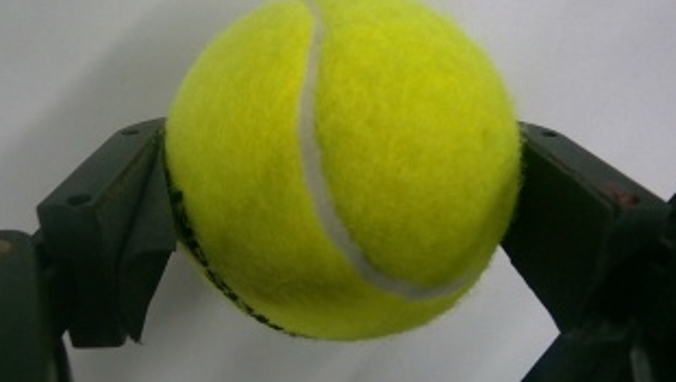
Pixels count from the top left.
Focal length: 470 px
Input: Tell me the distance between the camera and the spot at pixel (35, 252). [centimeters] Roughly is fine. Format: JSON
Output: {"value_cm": 7}
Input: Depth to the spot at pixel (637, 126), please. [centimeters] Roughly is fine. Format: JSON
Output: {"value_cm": 18}
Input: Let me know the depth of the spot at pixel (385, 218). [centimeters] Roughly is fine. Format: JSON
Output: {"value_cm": 7}
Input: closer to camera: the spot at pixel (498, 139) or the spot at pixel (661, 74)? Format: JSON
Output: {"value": "spot at pixel (498, 139)"}
